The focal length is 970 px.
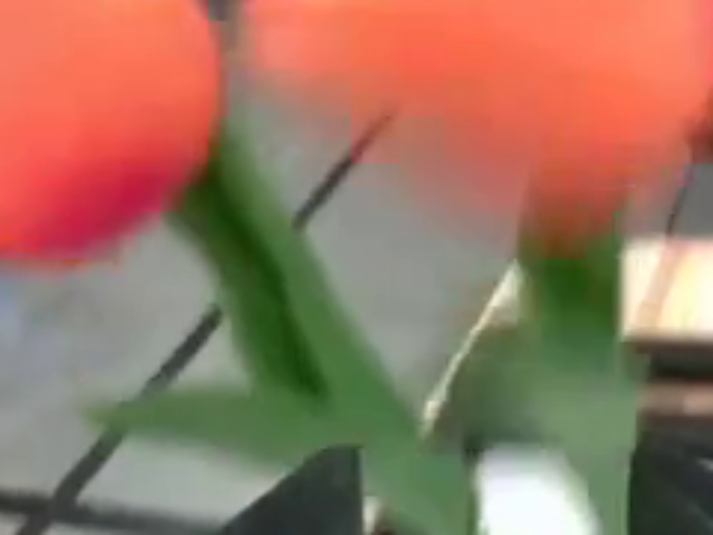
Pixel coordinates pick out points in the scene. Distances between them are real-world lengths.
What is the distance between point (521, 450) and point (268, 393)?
1.184ft

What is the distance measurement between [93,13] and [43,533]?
203.5 cm

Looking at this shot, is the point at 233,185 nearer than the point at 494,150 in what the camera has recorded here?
No

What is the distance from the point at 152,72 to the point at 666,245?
53.2cm

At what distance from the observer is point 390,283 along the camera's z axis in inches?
94.82

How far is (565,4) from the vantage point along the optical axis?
0.260 feet

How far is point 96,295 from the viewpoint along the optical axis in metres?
2.84

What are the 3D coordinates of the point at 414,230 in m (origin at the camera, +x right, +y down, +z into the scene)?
(0.162, -0.098, 2.631)

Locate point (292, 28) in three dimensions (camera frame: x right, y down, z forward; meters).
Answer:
(-0.005, -0.020, 0.081)

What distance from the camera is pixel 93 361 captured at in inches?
98.83

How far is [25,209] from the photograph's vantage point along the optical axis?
3.62 inches

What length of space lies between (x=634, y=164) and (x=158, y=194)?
4.7 centimetres

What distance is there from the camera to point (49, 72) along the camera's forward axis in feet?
0.28

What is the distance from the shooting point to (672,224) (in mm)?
2229

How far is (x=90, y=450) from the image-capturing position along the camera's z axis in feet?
7.07

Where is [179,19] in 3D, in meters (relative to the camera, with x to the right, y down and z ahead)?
(-0.017, -0.024, 0.095)

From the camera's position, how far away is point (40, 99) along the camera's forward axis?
0.09 metres

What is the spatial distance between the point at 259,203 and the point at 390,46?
43 mm

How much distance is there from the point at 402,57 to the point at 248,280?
1.89 inches
